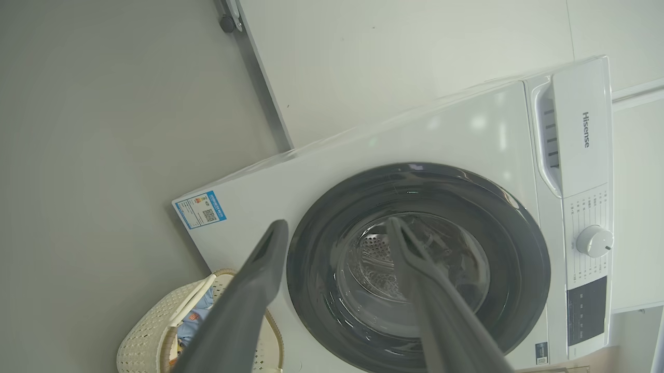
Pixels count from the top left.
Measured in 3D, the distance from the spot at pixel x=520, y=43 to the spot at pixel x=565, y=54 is fifteen centimetres.
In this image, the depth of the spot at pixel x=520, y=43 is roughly seventy-eight centimetres.
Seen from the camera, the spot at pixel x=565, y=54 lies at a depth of seventy-eight centimetres.
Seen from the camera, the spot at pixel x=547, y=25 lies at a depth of seventy-six centimetres.
